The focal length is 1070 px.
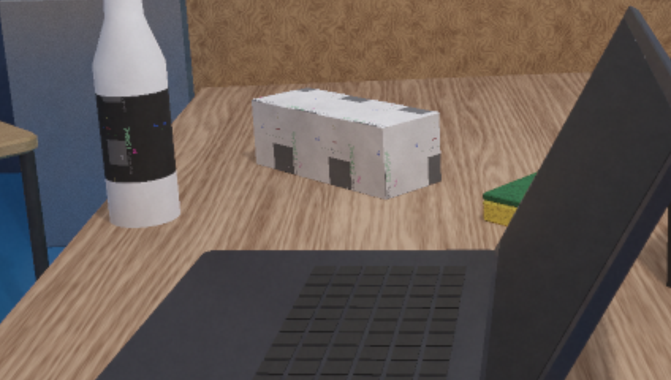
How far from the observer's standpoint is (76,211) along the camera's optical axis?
9.350ft

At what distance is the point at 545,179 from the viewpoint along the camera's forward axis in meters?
0.720

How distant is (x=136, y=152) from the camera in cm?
92.5

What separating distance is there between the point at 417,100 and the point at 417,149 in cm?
38.7

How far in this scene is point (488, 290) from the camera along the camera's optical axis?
72.7cm

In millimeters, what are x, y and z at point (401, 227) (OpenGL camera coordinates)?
(55, -31, -900)

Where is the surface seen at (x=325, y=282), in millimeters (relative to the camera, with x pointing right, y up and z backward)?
(-7, -65, -760)

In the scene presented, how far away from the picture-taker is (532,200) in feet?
2.398

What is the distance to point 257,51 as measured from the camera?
149.9 cm

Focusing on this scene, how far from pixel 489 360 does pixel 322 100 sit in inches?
20.36

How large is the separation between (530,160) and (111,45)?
42.4 centimetres

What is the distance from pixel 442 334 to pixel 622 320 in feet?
0.413

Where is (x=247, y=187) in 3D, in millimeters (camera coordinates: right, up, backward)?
(-83, 3, -1039)

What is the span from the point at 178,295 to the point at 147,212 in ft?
0.645

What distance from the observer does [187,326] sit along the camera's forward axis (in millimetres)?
707

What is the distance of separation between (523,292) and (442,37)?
3.017ft

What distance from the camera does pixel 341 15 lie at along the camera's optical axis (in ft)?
4.847

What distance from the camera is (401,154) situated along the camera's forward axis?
0.975 m
